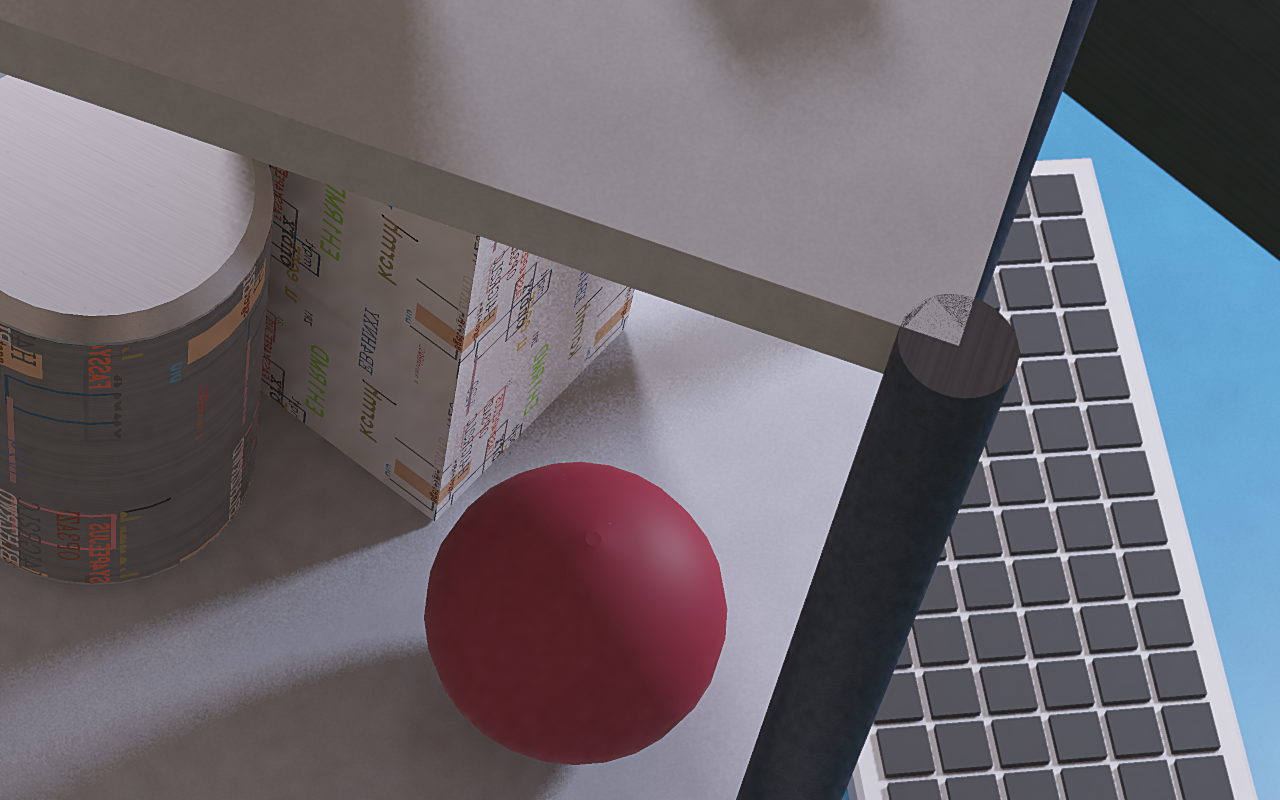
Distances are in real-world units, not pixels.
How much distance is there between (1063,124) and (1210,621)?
8.32 inches

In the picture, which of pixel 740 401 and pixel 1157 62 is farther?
pixel 1157 62

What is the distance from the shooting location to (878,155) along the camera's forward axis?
0.559m

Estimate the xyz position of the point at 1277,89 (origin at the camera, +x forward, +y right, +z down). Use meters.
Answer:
(1.421, 0.251, -0.122)

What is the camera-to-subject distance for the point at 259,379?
800 millimetres

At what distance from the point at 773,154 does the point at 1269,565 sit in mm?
693

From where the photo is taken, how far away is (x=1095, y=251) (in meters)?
1.258

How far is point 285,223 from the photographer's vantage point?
2.592 feet

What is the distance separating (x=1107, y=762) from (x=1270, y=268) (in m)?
0.221

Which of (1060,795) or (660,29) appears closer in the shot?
(660,29)

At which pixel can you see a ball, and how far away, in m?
[575,613], 0.761 m

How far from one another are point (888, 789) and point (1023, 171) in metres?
0.330

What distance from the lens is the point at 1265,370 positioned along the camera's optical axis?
1.257m

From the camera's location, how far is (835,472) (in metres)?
0.862

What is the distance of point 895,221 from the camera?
552mm

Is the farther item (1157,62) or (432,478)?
(1157,62)

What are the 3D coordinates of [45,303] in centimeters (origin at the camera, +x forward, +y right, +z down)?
(72.9, -12.0, -2.0)

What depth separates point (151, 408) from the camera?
75.7cm
